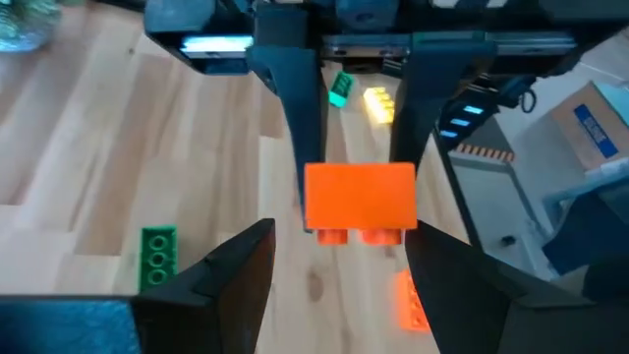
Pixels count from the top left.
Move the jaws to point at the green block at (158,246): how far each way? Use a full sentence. The end effector points straight at the green block at (158,246) after shifting 162 mm left and 108 mm down.
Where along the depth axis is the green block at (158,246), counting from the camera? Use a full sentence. The image puts the green block at (158,246) at a depth of 304 mm.
